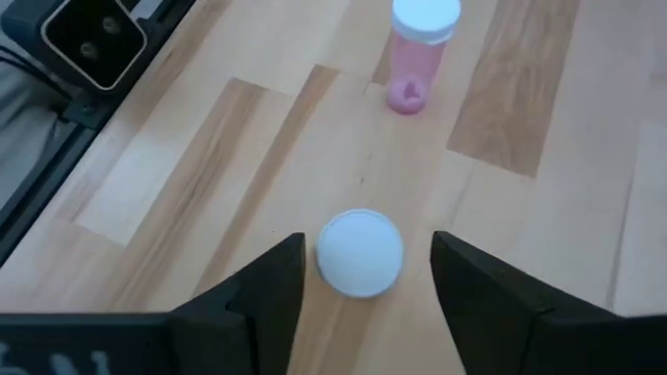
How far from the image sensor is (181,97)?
198mm

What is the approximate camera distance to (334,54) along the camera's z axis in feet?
0.664

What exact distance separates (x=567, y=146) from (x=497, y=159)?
3.8 cm

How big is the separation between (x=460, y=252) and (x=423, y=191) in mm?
85

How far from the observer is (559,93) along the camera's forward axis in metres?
0.185

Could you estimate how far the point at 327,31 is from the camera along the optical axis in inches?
8.23

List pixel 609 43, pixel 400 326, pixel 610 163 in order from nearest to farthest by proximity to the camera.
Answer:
1. pixel 400 326
2. pixel 610 163
3. pixel 609 43

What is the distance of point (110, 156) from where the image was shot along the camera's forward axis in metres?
0.186

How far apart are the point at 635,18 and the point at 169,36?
0.287 m

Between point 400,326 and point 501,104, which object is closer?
point 400,326

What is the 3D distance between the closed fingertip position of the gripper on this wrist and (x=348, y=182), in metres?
0.068

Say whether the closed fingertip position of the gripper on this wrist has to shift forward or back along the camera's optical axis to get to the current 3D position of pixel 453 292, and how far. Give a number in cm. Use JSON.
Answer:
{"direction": "back", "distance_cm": 2.1}

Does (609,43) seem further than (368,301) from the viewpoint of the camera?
Yes

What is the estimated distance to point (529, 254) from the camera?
15.6 cm

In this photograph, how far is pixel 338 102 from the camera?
0.190m

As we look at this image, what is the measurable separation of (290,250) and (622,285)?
0.506 ft

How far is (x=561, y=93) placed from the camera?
0.185 meters

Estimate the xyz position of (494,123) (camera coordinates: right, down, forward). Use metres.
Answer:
(0.084, -0.035, 0.181)

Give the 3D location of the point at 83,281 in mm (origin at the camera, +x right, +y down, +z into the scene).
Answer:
(-125, 46, 163)

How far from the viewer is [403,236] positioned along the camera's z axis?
0.162m

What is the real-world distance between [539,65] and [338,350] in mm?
188

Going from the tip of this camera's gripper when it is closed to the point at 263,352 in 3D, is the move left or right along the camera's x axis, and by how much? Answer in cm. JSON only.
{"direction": "left", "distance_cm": 2.5}

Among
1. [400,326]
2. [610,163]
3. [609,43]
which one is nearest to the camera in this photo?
[400,326]

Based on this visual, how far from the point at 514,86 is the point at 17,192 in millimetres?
278

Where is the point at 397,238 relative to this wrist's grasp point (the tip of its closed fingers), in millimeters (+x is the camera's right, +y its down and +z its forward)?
(7, -4, -9)

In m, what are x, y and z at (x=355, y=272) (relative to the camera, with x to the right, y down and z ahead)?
(0.005, 0.024, 0.098)

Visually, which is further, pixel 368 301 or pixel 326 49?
pixel 326 49
